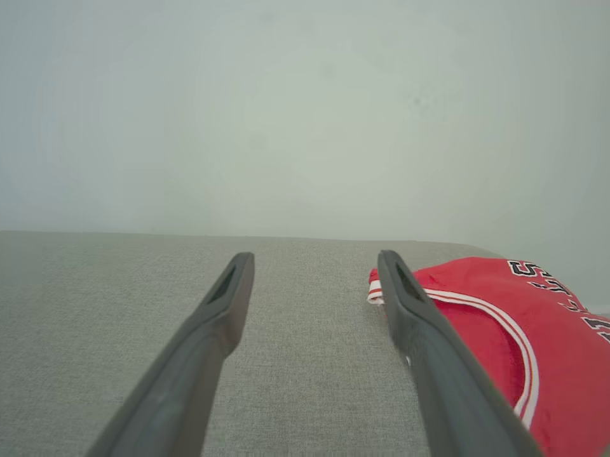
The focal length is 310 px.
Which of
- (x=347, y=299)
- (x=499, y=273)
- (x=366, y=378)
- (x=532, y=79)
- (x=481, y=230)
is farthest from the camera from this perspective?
(x=481, y=230)

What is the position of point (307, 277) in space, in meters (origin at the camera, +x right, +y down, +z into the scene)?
(0.003, 0.059, 0.378)

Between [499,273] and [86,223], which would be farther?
[86,223]

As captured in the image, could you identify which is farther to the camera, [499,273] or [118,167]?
[118,167]

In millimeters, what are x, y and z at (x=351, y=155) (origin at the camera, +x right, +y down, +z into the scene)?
(90, -140, 607)

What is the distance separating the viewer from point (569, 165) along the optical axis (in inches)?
23.46

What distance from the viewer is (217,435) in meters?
0.200

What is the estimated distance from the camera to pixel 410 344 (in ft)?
0.262

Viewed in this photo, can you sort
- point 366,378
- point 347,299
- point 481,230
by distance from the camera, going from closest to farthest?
point 366,378, point 347,299, point 481,230

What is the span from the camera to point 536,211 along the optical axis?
2.087 ft

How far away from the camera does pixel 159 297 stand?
32.9cm

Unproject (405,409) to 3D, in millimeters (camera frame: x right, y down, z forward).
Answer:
(75, 135, 218)

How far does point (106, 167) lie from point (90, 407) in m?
0.526

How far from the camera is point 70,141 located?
1.991ft

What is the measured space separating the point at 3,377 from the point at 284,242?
32.3 cm

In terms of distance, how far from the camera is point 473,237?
0.662m

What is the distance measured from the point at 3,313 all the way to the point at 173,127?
0.400 m

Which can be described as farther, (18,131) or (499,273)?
(18,131)

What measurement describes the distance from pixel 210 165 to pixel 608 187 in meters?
0.823

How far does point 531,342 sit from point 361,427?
0.453ft

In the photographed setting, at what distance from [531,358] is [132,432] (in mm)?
245

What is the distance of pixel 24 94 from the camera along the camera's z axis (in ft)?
1.899

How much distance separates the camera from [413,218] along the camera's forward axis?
651 millimetres
